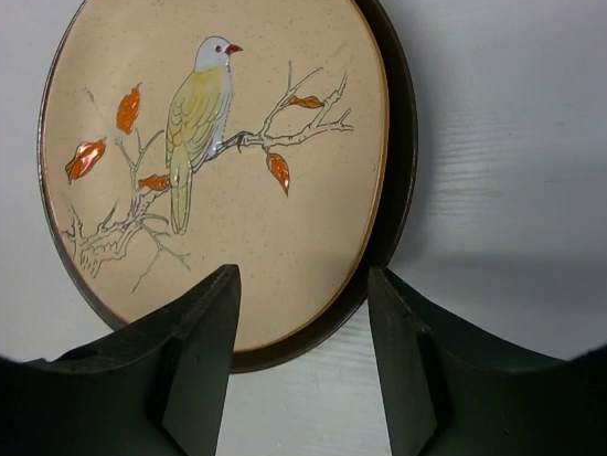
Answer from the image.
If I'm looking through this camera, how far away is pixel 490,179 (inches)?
~7.4 inches
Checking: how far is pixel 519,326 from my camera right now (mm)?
~189 millimeters
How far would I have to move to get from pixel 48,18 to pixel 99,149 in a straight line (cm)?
~12.1 centimeters
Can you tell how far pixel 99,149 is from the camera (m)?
~0.247 meters
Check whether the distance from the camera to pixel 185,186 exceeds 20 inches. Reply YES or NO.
NO
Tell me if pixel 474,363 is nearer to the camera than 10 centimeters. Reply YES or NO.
YES
